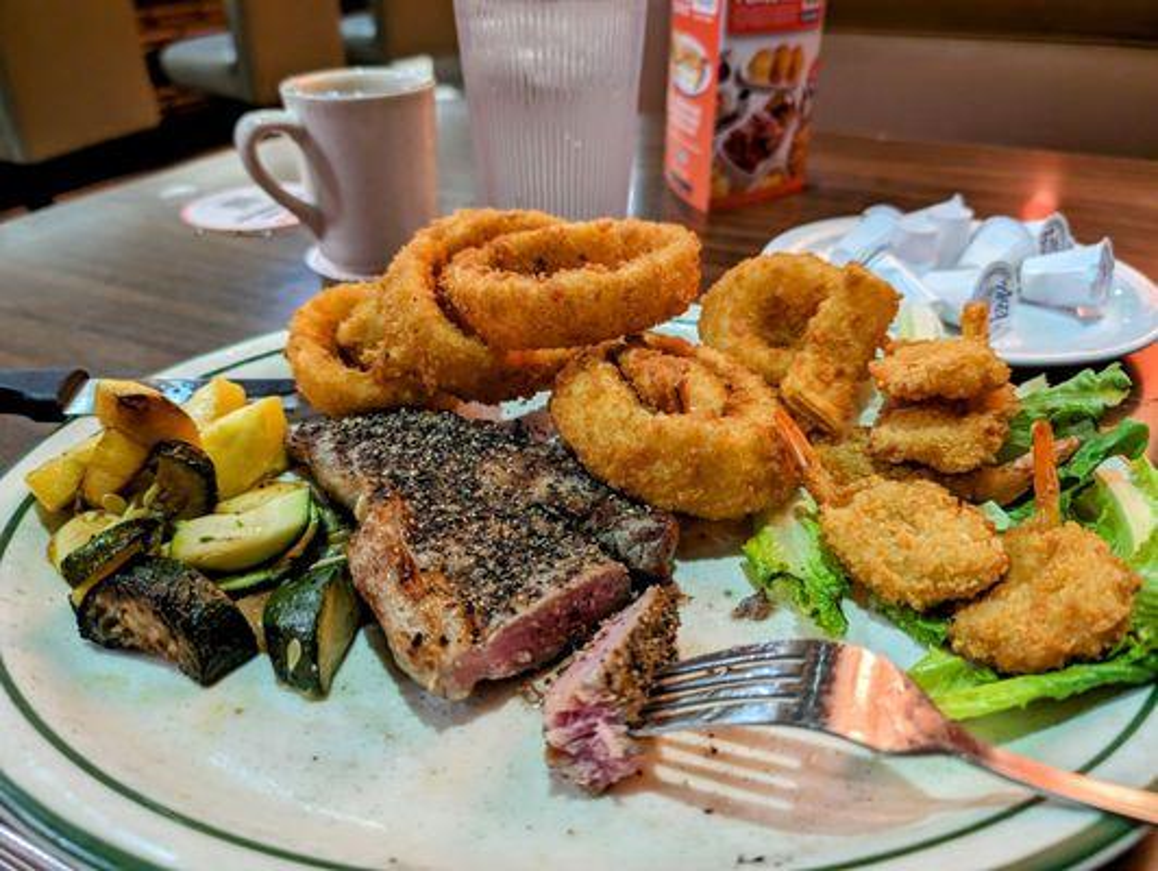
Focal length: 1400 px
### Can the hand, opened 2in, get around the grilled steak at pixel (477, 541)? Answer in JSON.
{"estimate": false}

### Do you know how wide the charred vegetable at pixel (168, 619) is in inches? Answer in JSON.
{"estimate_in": 1.0}

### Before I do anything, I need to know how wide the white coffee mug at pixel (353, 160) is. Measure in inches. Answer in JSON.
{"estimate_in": 3.1}

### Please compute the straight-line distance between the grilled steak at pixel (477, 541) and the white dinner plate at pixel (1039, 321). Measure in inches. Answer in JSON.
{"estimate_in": 10.0}

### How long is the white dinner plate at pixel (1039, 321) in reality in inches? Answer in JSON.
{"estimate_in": 5.9}

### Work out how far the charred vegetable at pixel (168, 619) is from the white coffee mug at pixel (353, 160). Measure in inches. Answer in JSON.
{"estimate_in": 10.7}

